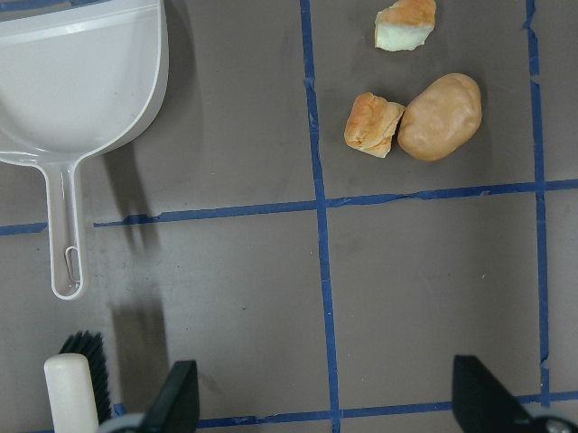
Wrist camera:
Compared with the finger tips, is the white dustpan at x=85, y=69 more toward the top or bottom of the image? The white dustpan at x=85, y=69 is closer to the top edge than the finger tips.
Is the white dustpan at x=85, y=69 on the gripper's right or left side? The white dustpan at x=85, y=69? left.
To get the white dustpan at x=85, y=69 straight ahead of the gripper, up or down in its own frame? Shift up.
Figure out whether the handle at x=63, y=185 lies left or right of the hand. Confirmed: left.
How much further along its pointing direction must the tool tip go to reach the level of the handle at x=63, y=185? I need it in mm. Roughly 239 millimeters ahead of the tips.
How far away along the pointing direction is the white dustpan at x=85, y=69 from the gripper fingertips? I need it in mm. That'd be 306 millimeters.
